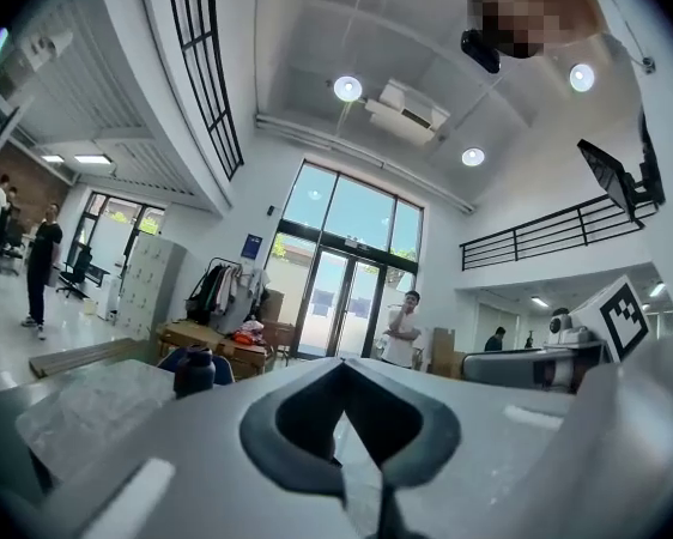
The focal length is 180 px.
What's the range from the camera to point (224, 205) in m?
Roughly 2.86 metres

Where along the depth axis is point (413, 217), counting from the camera in m?
Roughly 4.37 metres

From where this photo was taken, how far away is point (412, 216) in m?
Roughly 4.37 metres

which of point (478, 327) and point (185, 277) does the camera see from farther away
Point (478, 327)

what depth is point (350, 279) at
Use m.
Roughly 3.71 metres

Estimate the distance between the camera and point (499, 195). Use m.
Roughly 3.35 metres

